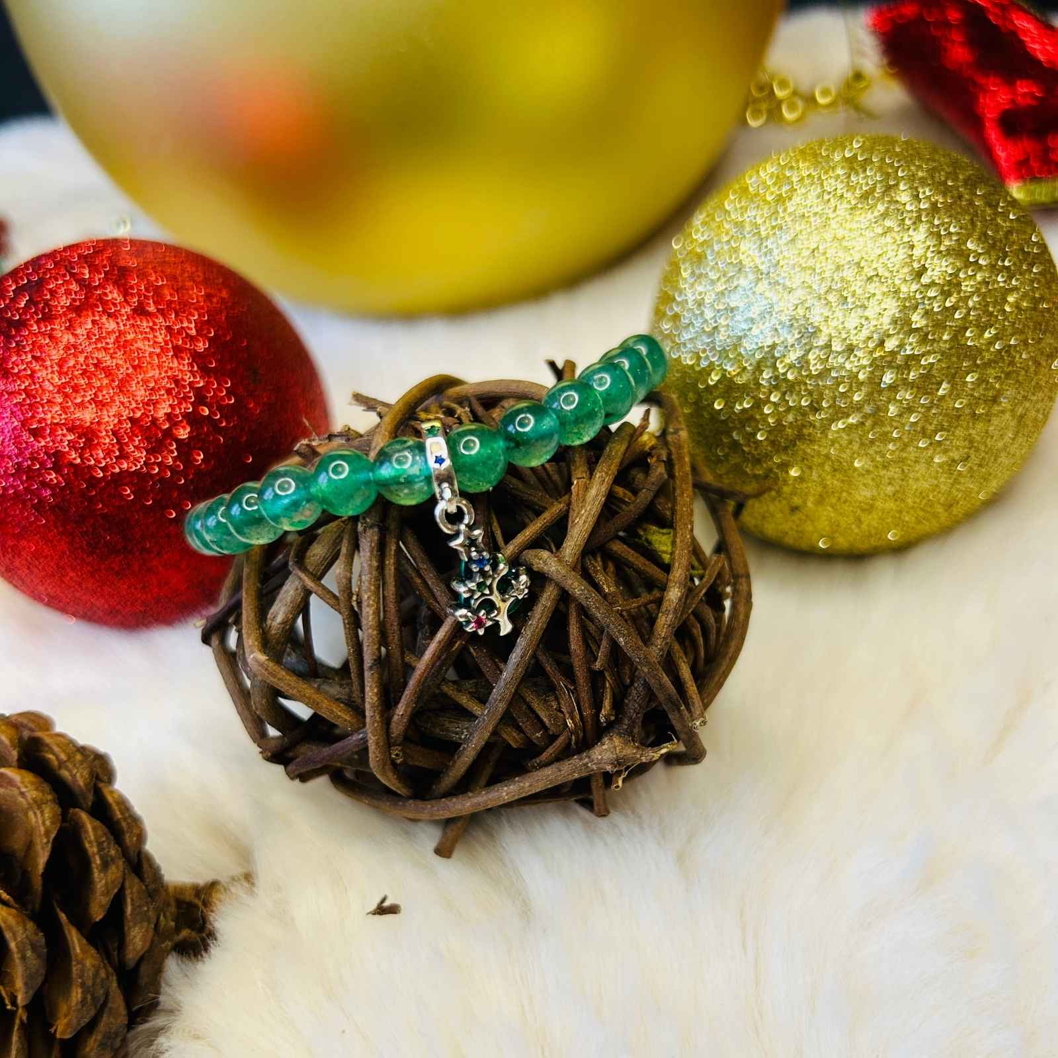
In camera coordinates, the green beaded bracelet has a depth of 7.5 inches.
In camera coordinates, the green glass bead at <477, 456> has a depth of 7.6 inches.
The 3D distance between the silver tree charm at <475, 562> and the green glass bead at <477, 456> comes to 0.5 inches.
The camera sees the silver tree charm at <475, 562> at a depth of 7.6 inches.
The green beaded bracelet at <421, 457> and the brown rattan ball at <491, 689> sit about 1.2 inches from each other.
Comparing the brown rattan ball at <491, 689> with the point at <605, 229>, the object at greater depth is the point at <605, 229>.
The point at <840, 330> is at a depth of 8.9 inches.
The point at <589, 581> sits 7.7 inches from the camera.
